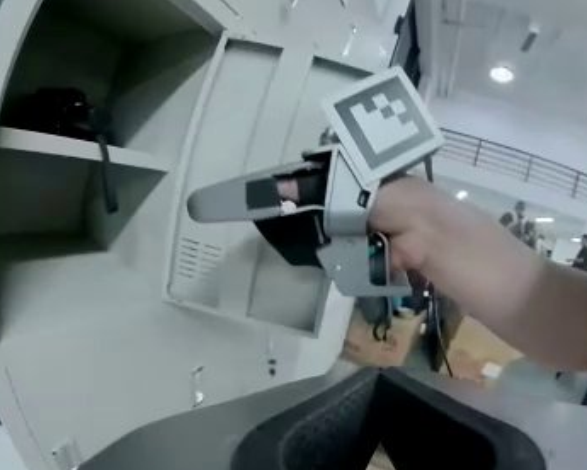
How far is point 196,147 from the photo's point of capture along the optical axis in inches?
15.29

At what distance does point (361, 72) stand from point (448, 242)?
0.294 meters

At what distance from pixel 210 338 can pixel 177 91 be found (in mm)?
472

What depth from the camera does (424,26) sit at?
3.302 m

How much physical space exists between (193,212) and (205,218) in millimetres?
12

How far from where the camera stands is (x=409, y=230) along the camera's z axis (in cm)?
18.0

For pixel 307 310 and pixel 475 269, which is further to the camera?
pixel 307 310

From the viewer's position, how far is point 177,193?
38.7 cm

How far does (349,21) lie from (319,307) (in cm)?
74.2

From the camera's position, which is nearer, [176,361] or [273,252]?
[273,252]

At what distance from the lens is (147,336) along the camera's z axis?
395 millimetres

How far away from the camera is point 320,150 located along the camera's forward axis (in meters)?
0.164

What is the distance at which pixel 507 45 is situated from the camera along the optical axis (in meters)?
2.805

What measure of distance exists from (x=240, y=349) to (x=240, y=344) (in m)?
0.018

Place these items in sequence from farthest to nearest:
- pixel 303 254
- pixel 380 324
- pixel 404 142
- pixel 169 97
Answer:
pixel 380 324 > pixel 169 97 > pixel 303 254 > pixel 404 142

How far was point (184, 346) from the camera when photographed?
1.547ft

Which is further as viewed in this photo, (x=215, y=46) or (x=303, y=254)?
(x=215, y=46)

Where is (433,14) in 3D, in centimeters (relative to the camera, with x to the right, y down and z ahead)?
(196.9, -363.4, 298.0)

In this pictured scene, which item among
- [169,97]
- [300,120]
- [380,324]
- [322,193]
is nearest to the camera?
[322,193]

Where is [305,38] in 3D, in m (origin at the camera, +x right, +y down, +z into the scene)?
(0.003, -0.424, 0.489)

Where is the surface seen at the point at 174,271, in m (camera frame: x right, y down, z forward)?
(-0.193, 0.057, 0.418)

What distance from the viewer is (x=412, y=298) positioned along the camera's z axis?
1430 mm

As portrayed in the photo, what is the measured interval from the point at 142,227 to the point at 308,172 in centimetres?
41.3
